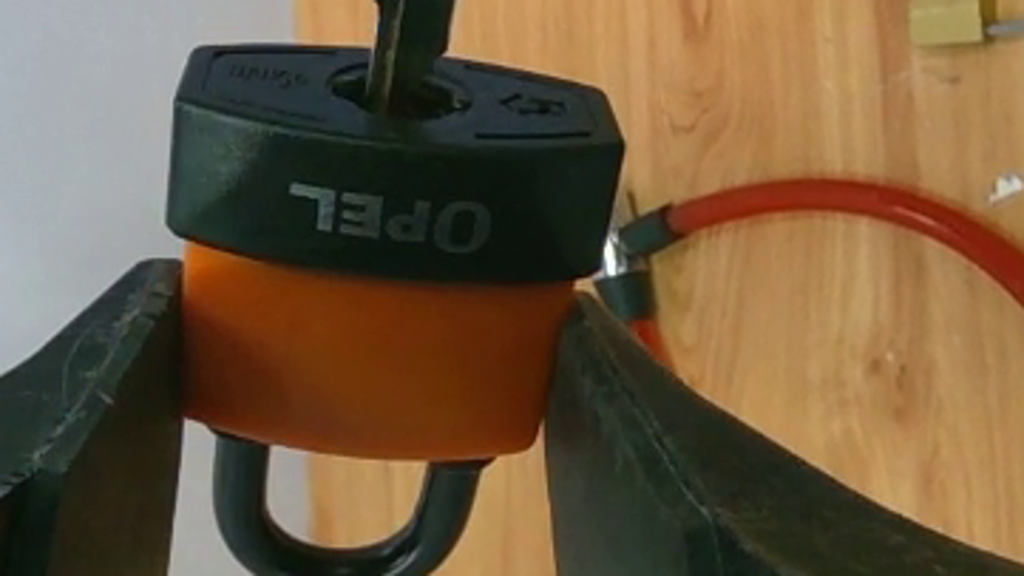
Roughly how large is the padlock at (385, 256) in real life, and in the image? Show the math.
True span: about 4.2 cm
Edges: (174, 232), (577, 278)
Span in the image = sqrt((577 - 174)^2 + (278 - 232)^2) = 406 px
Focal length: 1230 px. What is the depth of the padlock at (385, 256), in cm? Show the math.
Distance = focal length * true span / span in the image = 1230 * 4.2 / 406 = 12.7 cm
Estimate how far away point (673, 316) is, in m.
0.543
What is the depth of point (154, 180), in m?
0.760
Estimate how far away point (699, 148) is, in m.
0.531
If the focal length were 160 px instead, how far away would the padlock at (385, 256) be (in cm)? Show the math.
Distance = focal length * true span / span in the image = 160 * 4.2 / 406 = 1.7 cm
